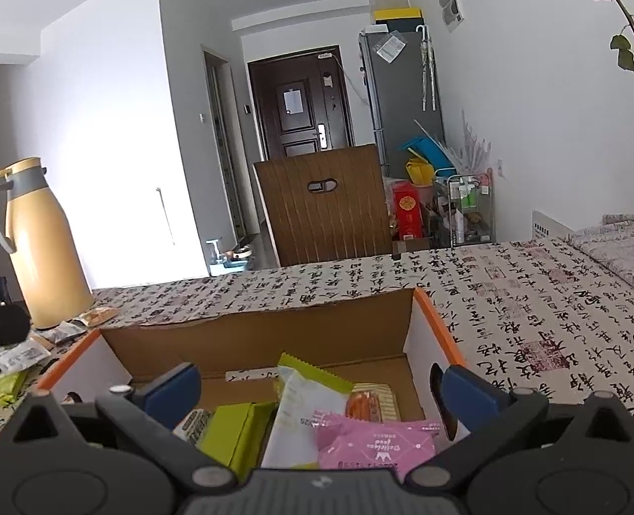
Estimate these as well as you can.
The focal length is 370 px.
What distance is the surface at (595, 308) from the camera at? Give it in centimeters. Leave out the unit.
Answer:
34.0
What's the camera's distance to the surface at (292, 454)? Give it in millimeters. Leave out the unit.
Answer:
188
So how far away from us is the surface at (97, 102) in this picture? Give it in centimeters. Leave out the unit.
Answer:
250.3
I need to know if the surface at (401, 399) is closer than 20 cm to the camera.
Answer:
No
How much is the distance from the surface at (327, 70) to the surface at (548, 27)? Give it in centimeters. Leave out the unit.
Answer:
386.9
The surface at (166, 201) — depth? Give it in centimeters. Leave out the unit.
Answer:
272.7
